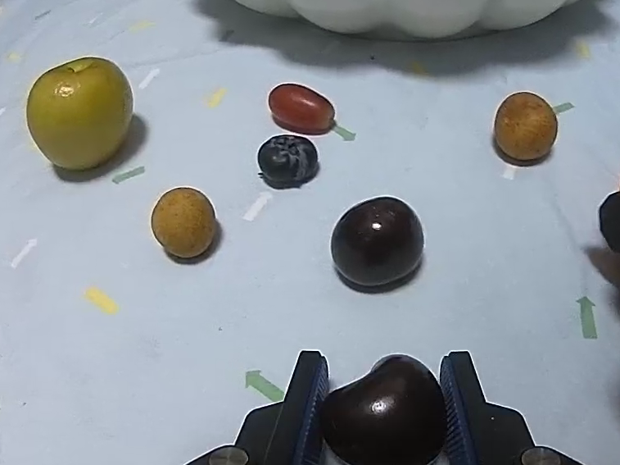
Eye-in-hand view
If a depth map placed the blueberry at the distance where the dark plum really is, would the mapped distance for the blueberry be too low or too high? Too low
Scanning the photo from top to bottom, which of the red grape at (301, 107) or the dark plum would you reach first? The red grape
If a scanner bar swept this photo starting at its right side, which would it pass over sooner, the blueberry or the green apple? The blueberry
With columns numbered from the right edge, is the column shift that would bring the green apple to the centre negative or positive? Negative
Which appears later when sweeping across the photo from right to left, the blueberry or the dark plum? The blueberry
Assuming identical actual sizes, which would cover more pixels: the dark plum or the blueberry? The dark plum
